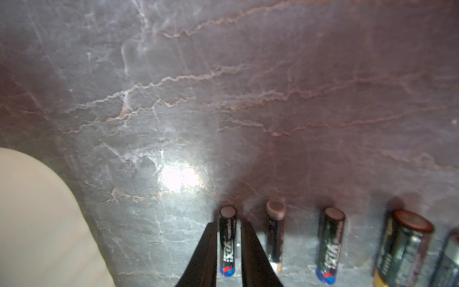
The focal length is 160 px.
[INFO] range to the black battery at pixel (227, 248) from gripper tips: 0.8 centimeters
